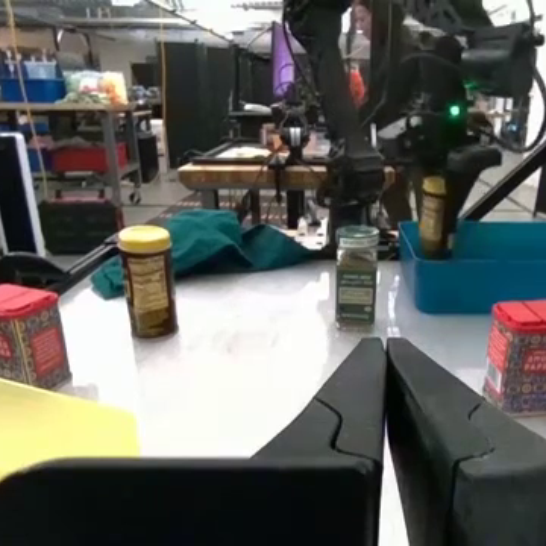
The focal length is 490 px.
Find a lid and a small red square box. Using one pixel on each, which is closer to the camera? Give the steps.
Lid: pixel (143, 240), depth ≈ 48.3 cm
Small red square box: pixel (11, 313), depth ≈ 38.1 cm
Depths: 38.1 < 48.3
Answer: small red square box
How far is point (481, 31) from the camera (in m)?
0.535
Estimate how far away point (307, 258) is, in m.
0.772
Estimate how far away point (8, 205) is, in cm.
230.4
